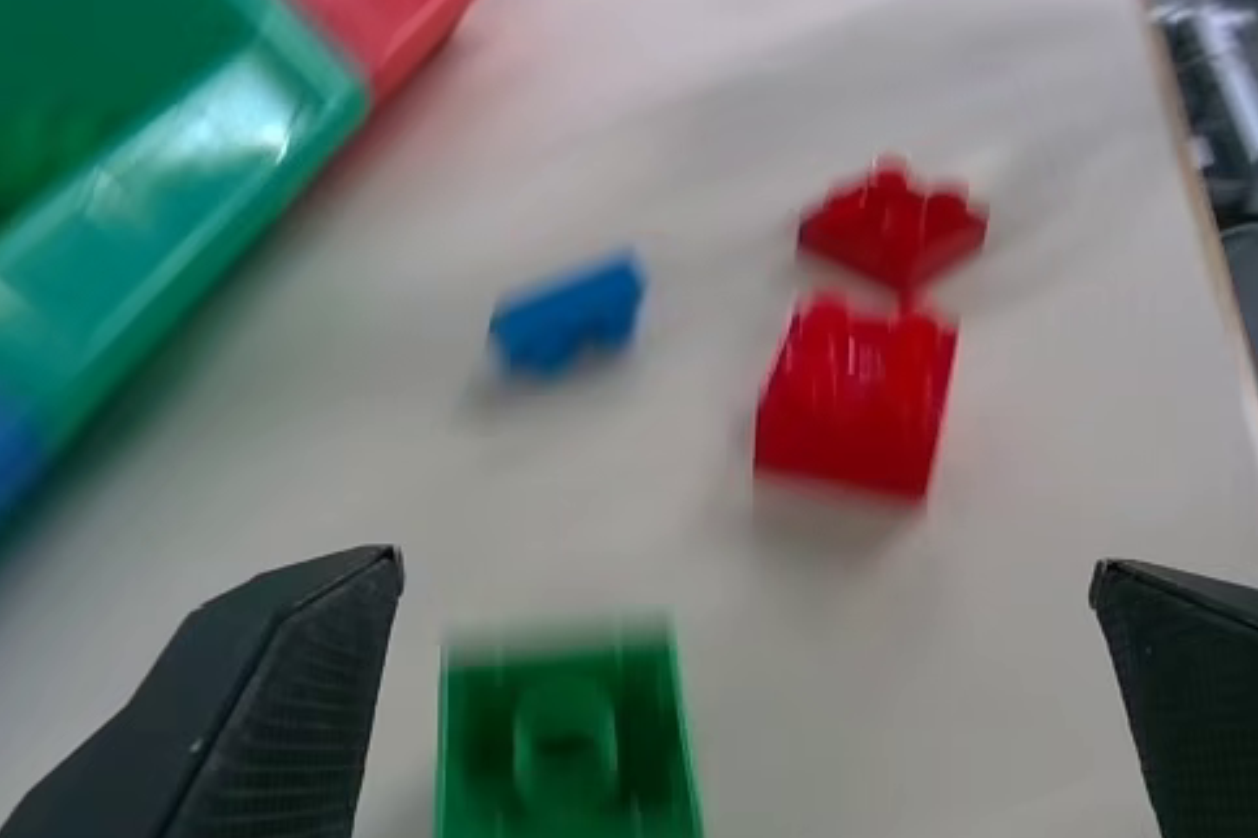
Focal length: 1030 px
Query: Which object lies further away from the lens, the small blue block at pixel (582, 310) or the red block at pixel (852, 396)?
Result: The farther one is the small blue block.
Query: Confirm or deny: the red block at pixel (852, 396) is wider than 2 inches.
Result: No.
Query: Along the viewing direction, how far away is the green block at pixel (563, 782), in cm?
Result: Its depth is about 13.1 centimetres.
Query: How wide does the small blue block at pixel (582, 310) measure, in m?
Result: Approximately 0.016 metres.
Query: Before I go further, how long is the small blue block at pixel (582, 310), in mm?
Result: About 32 millimetres, I think.
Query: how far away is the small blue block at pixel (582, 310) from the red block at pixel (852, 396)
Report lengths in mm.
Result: Around 62 millimetres.
